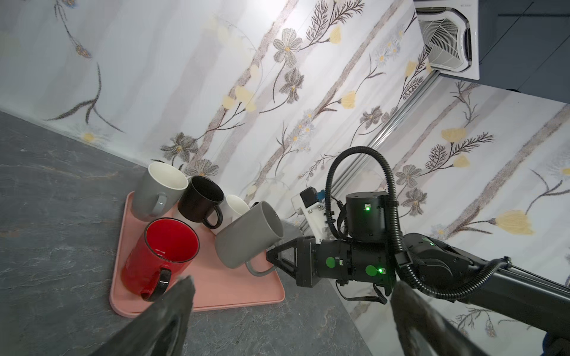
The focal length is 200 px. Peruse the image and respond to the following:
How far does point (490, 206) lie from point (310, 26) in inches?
31.07

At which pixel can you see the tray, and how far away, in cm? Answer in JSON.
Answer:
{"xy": [216, 289], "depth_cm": 41.4}

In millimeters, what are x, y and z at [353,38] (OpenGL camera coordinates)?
(214, 449, -694)

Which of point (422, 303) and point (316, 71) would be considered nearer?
point (422, 303)

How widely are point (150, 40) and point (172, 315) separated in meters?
0.599

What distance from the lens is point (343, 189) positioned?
1.020m

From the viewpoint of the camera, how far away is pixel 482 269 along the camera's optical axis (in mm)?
247

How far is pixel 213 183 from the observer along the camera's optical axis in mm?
521

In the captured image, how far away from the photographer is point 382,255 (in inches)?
10.69

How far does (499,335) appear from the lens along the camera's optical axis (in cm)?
54.6

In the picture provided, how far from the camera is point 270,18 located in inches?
21.93

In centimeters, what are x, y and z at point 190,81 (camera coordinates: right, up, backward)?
(-27.9, 24.3, -54.6)

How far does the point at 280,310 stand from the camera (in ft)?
1.638

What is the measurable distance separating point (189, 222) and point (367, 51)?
801mm

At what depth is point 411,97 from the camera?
945mm

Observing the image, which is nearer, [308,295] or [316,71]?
[308,295]

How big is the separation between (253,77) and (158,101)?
27.3cm

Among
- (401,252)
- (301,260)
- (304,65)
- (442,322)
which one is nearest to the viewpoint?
(442,322)
